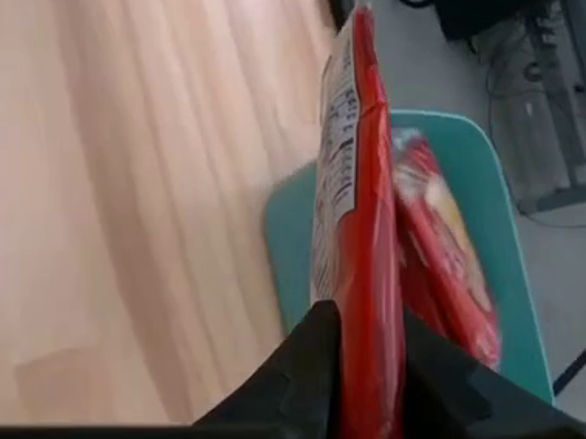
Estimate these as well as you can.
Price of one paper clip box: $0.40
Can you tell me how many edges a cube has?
A cube has twelve edges.
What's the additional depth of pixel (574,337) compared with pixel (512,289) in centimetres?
Pixel (574,337) sits 240.7 cm further back.
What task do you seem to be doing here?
I seem to be moving a packaged item into or out of a container.
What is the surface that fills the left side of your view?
A light wooden tabletop
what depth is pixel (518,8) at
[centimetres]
233.2 cm from the camera.
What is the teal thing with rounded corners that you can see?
An open bin or container
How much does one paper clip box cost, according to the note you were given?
$0.40
